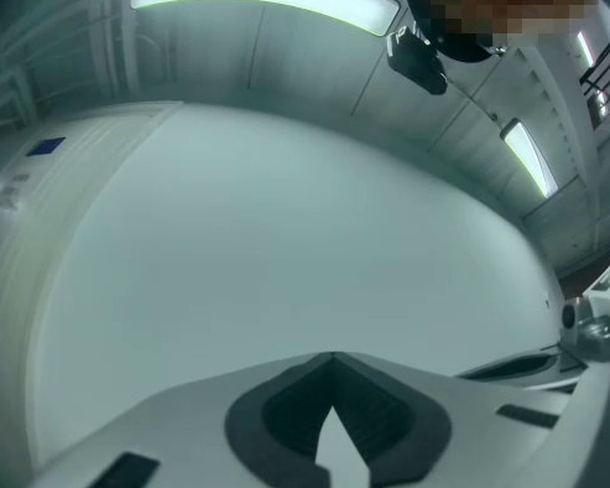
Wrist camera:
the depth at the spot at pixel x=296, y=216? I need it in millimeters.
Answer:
492 mm
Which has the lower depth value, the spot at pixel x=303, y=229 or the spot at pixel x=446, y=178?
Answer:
the spot at pixel x=303, y=229
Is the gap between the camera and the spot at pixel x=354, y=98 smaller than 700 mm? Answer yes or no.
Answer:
no
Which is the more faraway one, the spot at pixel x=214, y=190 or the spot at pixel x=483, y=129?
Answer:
the spot at pixel x=483, y=129
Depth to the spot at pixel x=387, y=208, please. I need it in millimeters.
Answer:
642 mm
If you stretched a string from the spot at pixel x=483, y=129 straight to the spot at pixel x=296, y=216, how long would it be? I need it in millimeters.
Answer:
1676 mm
